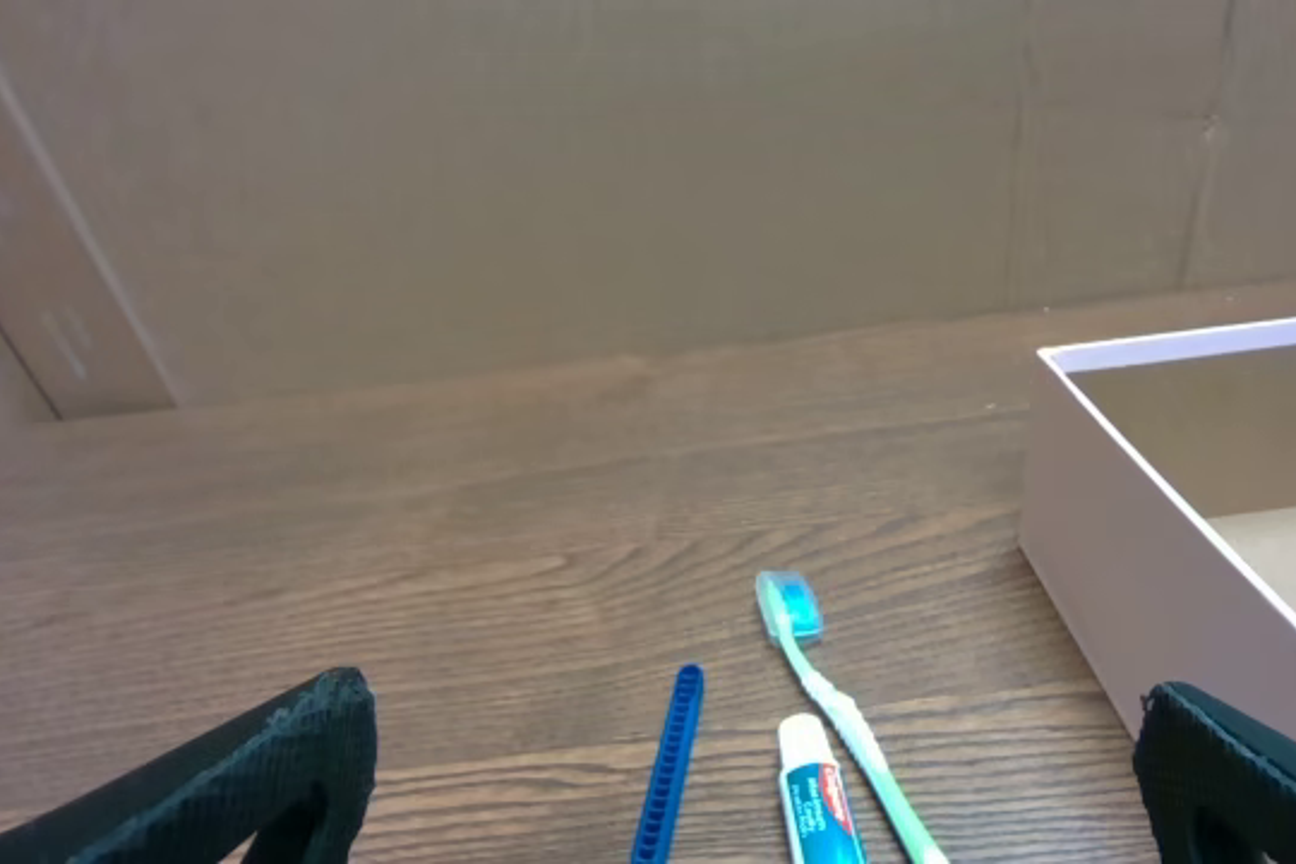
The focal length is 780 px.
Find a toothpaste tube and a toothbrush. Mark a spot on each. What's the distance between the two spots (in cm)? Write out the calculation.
Toothpaste tube: pixel (822, 829), depth ≈ 23.6 cm
Toothbrush: pixel (790, 610), depth ≈ 33.0 cm
Offset across the image ≈ 4.6 cm
Depth offset = 33.0 - 23.6 = 9.4 cm
Straight-line distance = √(offset across the image² + depth offset²) = √(4.6² + 9.4²) = 10.5 cm
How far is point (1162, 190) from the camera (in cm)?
58.4
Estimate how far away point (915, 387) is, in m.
0.523
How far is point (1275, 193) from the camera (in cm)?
59.2
